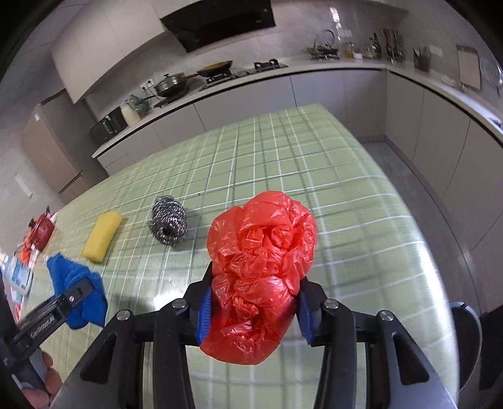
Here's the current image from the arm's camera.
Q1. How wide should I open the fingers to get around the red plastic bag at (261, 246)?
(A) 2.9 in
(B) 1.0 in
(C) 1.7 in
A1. C

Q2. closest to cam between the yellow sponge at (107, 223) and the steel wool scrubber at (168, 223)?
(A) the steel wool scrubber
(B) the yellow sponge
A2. A

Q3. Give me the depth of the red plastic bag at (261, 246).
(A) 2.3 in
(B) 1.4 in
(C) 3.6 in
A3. C

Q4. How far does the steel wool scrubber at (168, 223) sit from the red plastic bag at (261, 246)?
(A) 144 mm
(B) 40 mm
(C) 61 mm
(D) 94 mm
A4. A

